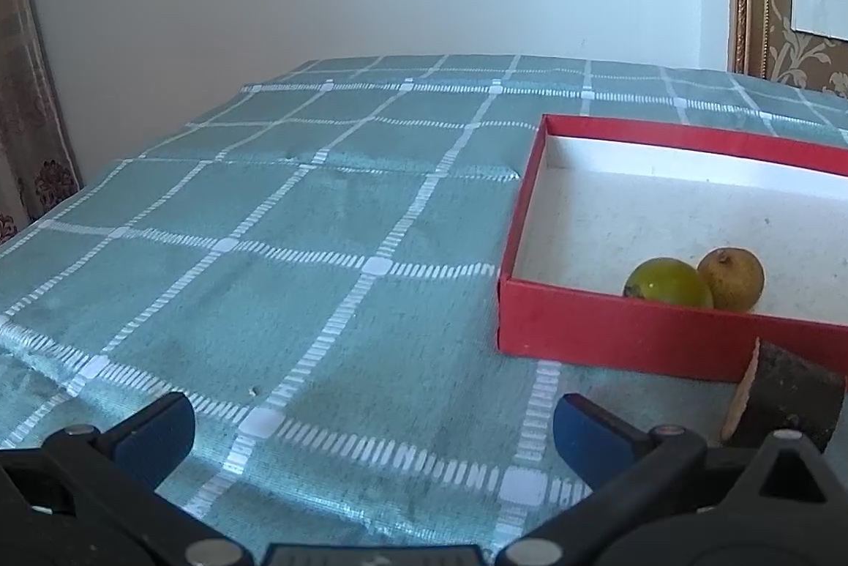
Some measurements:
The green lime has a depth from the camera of 17 centimetres.
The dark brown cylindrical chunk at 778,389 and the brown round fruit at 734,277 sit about 7 centimetres from each other.
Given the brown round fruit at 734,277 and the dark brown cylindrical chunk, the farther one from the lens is the brown round fruit.
